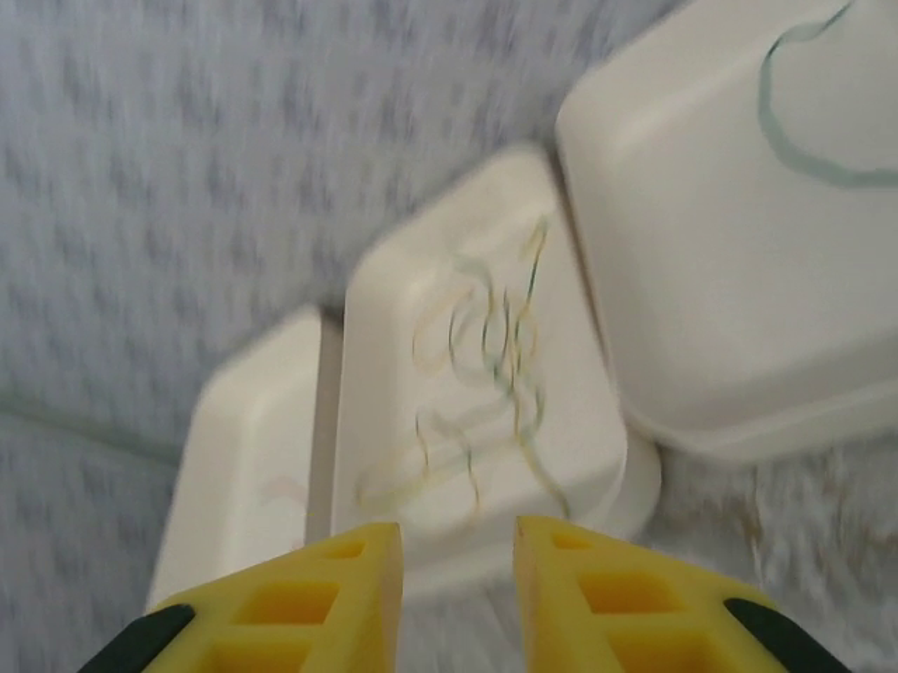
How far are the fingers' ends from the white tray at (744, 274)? 37 cm
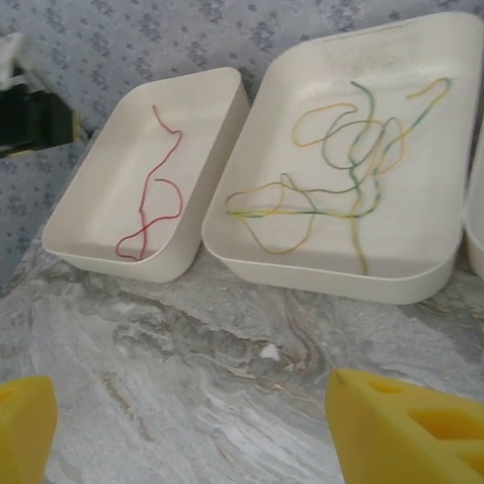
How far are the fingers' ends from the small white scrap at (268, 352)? 36 cm
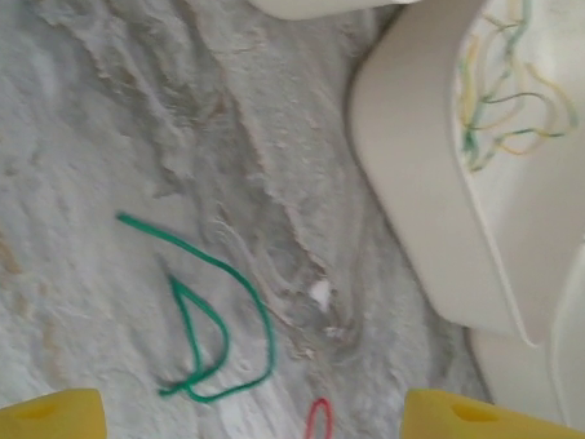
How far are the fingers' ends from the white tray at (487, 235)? 24 cm
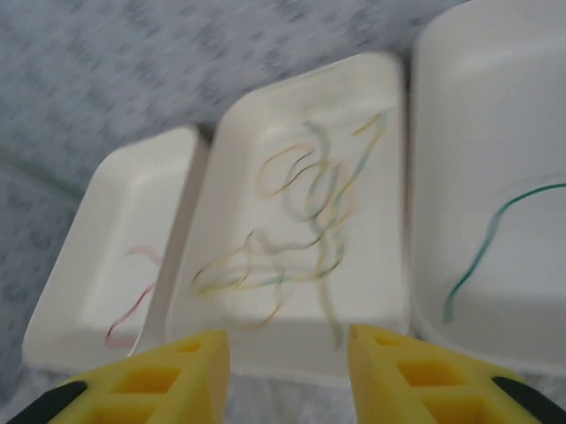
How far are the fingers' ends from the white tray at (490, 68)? 44 cm
